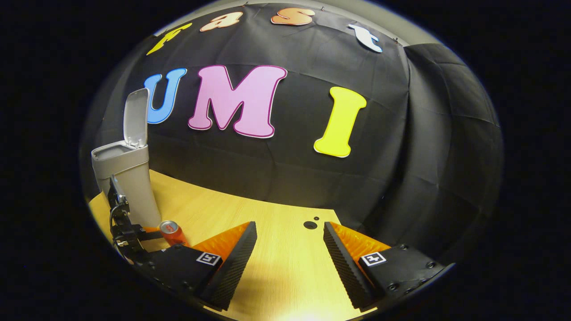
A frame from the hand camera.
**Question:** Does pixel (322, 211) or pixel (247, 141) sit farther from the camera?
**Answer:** Comparing pixel (247, 141) and pixel (322, 211), the more distant object is pixel (322, 211).

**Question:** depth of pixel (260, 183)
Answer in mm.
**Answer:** Pixel (260, 183) appears at a camera distance of 588 mm.

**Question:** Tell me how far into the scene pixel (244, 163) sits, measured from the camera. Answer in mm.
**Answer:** The z-distance from the camera to pixel (244, 163) is 543 mm.

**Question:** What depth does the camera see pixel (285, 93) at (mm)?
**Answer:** The camera sees pixel (285, 93) at a depth of 435 mm.

